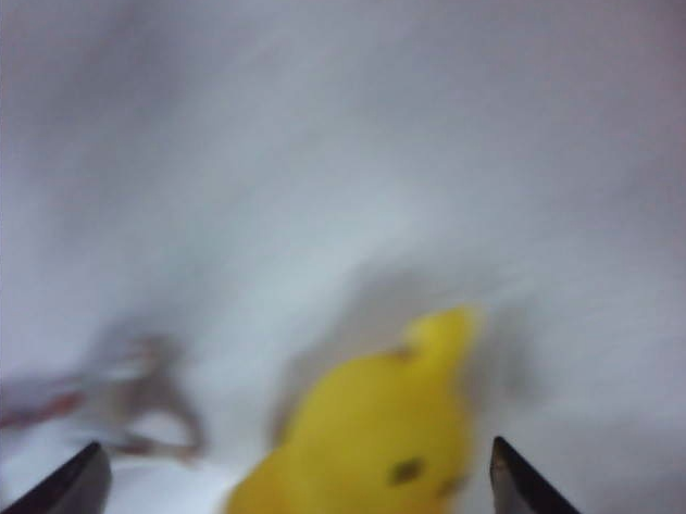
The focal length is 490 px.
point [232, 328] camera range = 120 millimeters
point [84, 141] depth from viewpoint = 116 millimeters
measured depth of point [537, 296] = 113 millimeters
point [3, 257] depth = 121 millimeters
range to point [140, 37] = 111 millimeters
